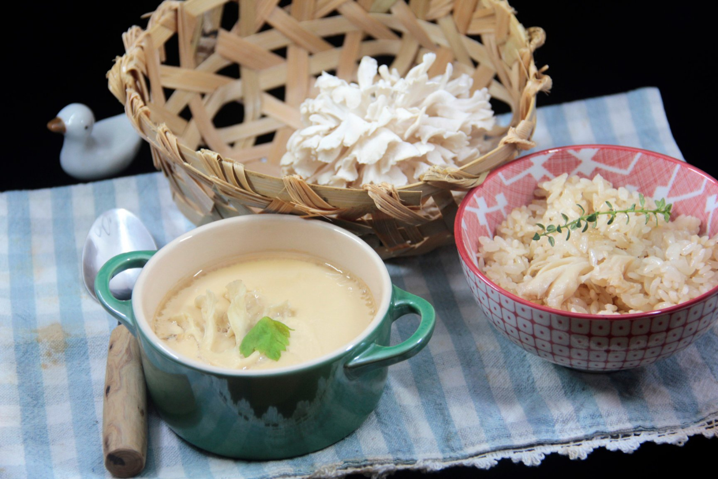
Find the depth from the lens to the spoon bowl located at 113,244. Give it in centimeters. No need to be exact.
about 54 cm
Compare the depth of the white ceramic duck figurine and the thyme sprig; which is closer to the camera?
the thyme sprig
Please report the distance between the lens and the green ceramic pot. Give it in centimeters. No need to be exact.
about 42 cm
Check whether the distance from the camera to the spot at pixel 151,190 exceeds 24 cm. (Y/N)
Y
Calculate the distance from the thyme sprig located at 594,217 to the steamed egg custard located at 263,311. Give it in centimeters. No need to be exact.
about 14 cm
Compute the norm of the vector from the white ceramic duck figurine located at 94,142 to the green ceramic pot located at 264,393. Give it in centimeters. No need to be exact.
about 26 cm
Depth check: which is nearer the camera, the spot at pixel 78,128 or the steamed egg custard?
the steamed egg custard
